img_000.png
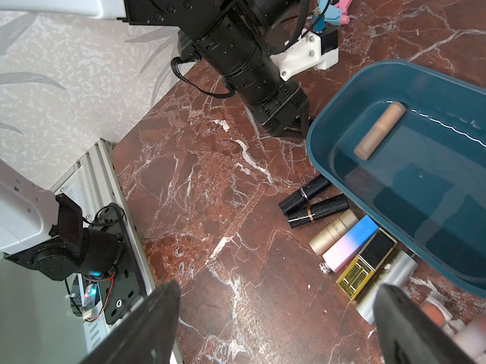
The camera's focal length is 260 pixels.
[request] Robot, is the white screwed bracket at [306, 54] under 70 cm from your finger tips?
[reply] yes
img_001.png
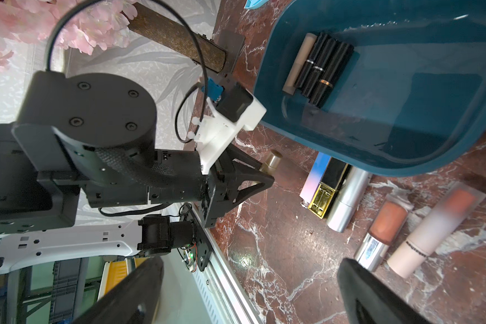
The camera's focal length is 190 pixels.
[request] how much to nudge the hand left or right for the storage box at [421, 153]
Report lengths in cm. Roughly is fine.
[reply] Close to 17 cm to the right.
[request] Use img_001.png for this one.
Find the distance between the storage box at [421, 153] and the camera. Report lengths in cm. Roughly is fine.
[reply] The storage box at [421, 153] sits about 18 cm away.
